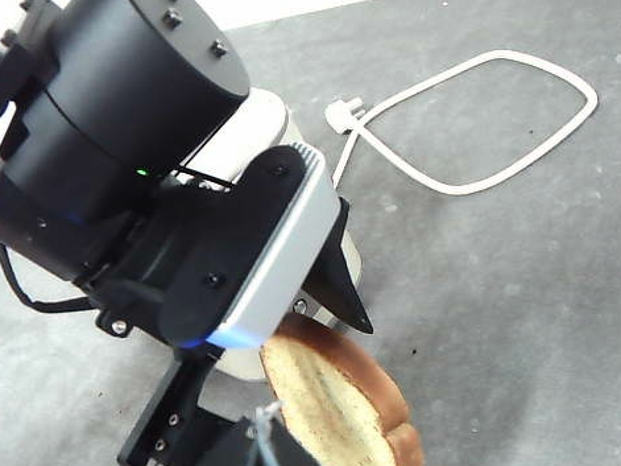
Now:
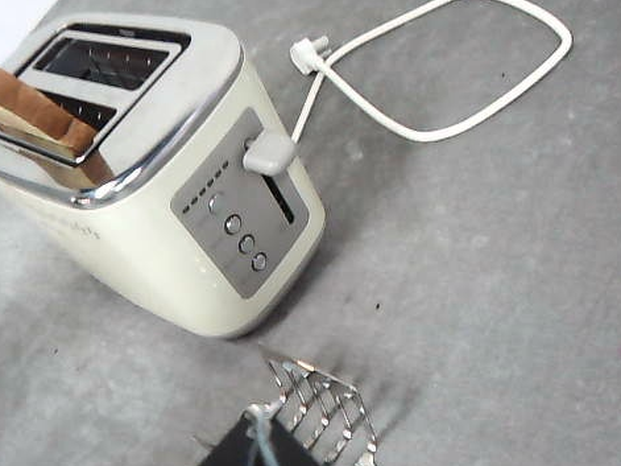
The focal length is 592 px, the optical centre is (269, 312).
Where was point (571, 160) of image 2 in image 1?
[601, 212]
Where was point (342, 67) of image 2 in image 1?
[375, 126]
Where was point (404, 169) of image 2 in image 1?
[436, 221]
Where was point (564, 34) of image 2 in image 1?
[590, 94]
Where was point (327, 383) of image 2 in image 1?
hidden
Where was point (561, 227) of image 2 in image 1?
[593, 276]
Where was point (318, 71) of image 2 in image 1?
[352, 130]
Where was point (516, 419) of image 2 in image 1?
[555, 463]
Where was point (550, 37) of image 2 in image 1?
[576, 97]
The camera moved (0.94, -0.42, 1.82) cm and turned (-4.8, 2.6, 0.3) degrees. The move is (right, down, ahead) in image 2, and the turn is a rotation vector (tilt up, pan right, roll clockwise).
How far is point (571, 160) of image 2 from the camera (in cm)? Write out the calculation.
Same point in image 1: (601, 212)
Lens distortion: small
Without the rotation = (601, 212) rotated by (4.8, -2.6, -0.3) degrees = (571, 162)
Shift in y = 162 - 160 = 2 px, too small to triangulate
Depth ≈ 43.0 cm
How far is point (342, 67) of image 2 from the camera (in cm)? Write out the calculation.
Same point in image 1: (375, 126)
Lens distortion: small
Without the rotation = (375, 126) rotated by (4.8, -2.6, -0.3) degrees = (349, 71)
Shift in x = 349 - 342 = 7 px, too small to triangulate
Depth ≈ 59.7 cm
